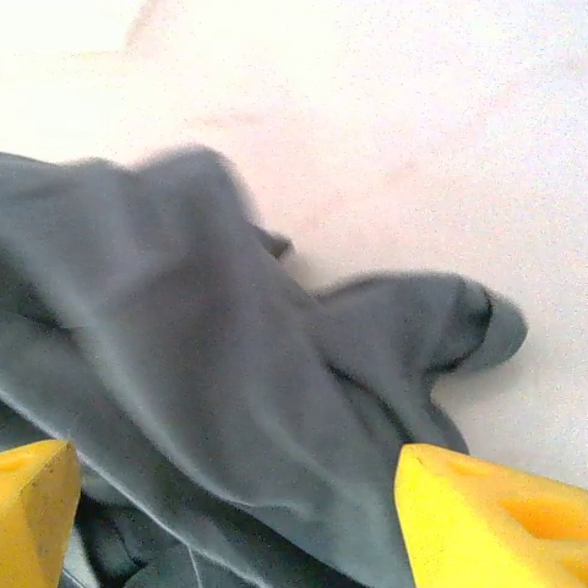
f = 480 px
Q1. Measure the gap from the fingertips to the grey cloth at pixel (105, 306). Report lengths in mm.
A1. 51

